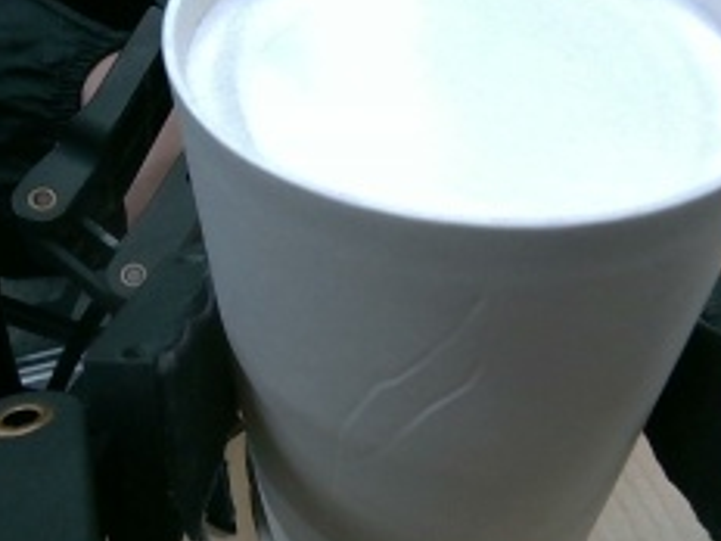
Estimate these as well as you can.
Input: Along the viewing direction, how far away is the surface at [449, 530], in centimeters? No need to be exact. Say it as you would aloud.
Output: eight centimetres
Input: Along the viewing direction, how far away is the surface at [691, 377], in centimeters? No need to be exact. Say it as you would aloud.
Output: eight centimetres
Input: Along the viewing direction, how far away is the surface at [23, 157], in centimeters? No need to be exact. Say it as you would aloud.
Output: thirty-one centimetres
